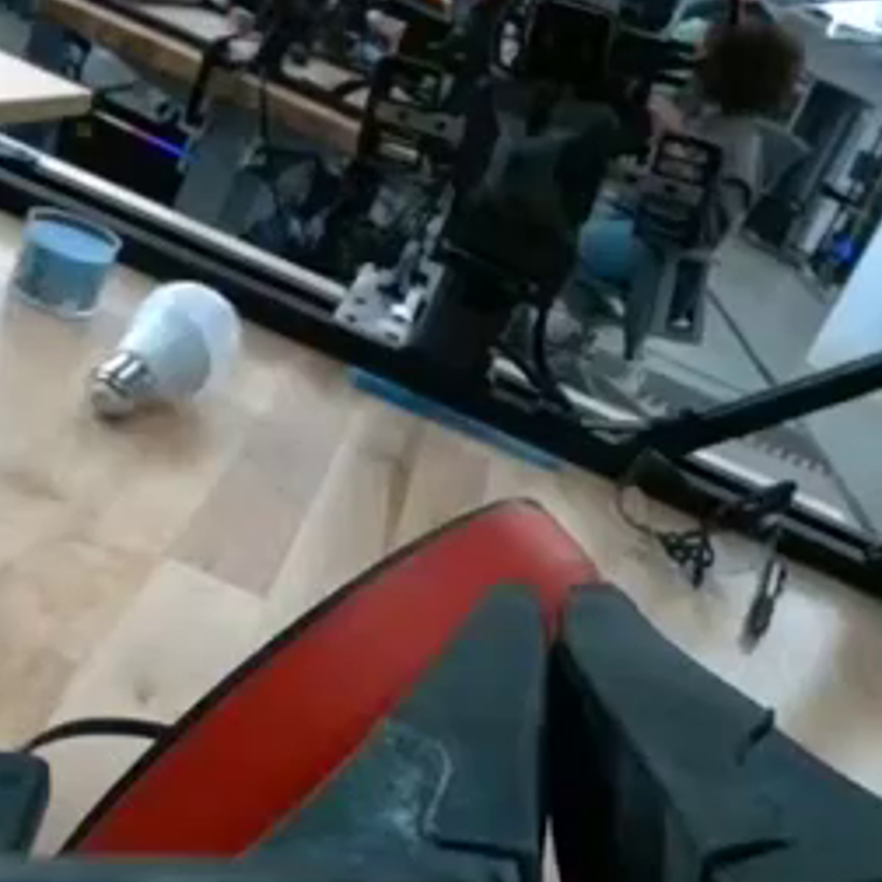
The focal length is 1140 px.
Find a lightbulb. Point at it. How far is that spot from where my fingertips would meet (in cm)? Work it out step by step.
Where the fingertips would meet: at (555, 639), depth ~ 11.0 cm
Lightbulb: at (173, 355), depth ~ 58.9 cm
Ahead = object depth - fingertip depth = 58.9 - 11.0 = 47.9 cm
Right of the fingertips ~ -15.4 cm
Down from the fingertips ~ -6.4 cm
Total distance = sqrt(ahead**2 + right**2 + down**2) = sqrt(47.9**2 + (-15.4)**2 + (-6.4)**2) = 50.7 cm
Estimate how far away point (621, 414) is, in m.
0.823
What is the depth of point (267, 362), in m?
0.715
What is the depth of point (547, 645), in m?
0.089
